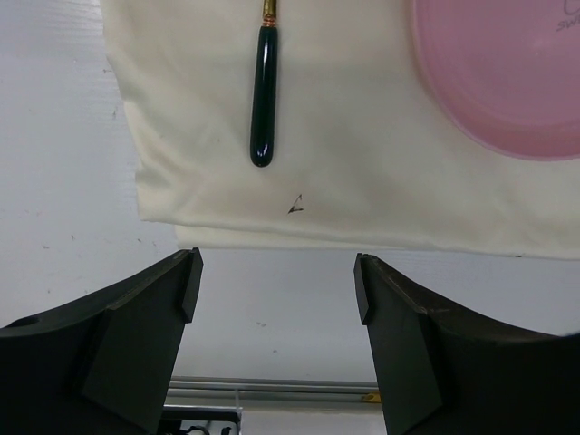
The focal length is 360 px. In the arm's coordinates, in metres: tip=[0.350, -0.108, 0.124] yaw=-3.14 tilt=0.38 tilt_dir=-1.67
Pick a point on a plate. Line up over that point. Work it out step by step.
Plate: pixel (507, 72)
Going straight down, the gripper lands at: (276, 169)
Error right in the image ≈ 0.141 m
Error up in the image ≈ 0.063 m
Image right, in the arm's axes = (cos(yaw), sin(yaw)) = (cos(-3.14), sin(-3.14)) = (-1.000, -0.002)
Image up, in the arm's axes = (-sin(yaw), cos(yaw)) = (0.002, -1.000)
Move = error right · image right + error up · image up = 0.141 · (-1.000, -0.002) + 0.063 · (0.002, -1.000) = (-0.141, -0.063) m
Target = tip + move = (0.350, -0.108) + (-0.141, -0.063) = (0.209, -0.171) m
Length of the move = √((-0.141)² + (-0.063)²) = 0.154 m
Lined up to begin with (within 0.02 m)? 0.154 ≥ 0.02, so no
